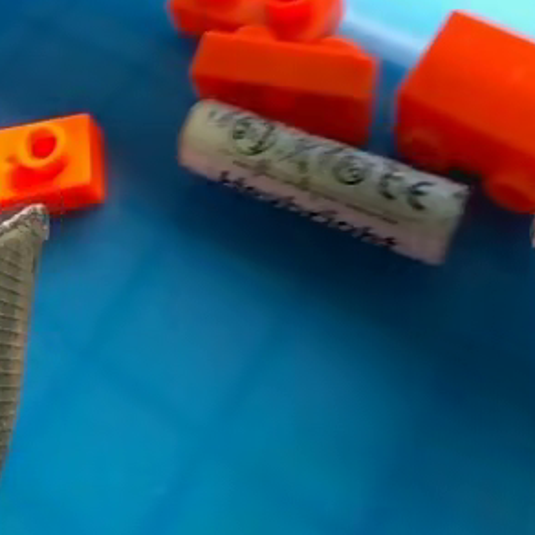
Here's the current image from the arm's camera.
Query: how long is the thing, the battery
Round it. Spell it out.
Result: five centimetres
